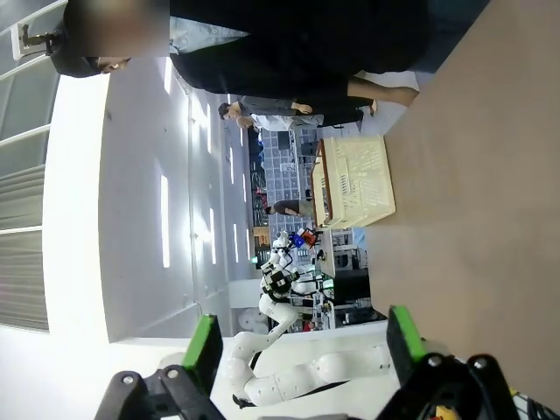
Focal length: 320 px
In this image, the depth of the surface at (x=488, y=190) is roughly 0.43 m.
Relative to the camera, the surface at (x=330, y=407) sits at a depth of 1.89 m.
The distance between the lens and the surface at (x=514, y=321) is 0.37 m.
The picture puts the surface at (x=121, y=269) at a depth of 2.32 m.
The segment joining the surface at (x=121, y=269) and the surface at (x=399, y=300) has a length of 2.21 m.
The z-distance from the camera to the surface at (x=290, y=358) is 1.91 m.
Weighing the surface at (x=174, y=163) against the surface at (x=399, y=300) for camera distance, the nearer is the surface at (x=399, y=300).
